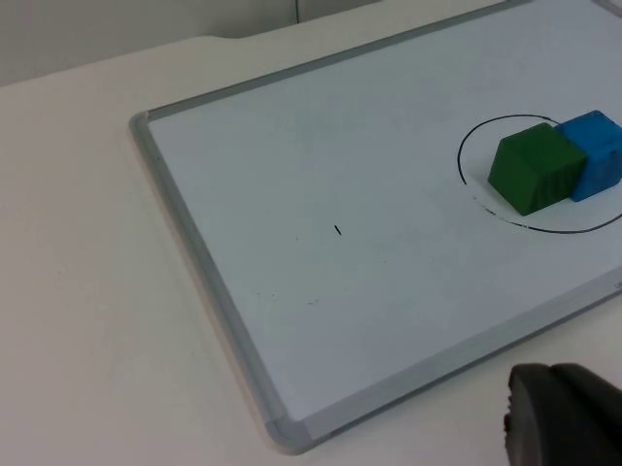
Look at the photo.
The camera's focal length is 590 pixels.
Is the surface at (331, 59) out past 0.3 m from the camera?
yes

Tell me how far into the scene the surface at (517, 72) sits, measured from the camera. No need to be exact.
The surface at (517, 72) sits about 0.65 m away.

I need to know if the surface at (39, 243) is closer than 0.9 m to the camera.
yes

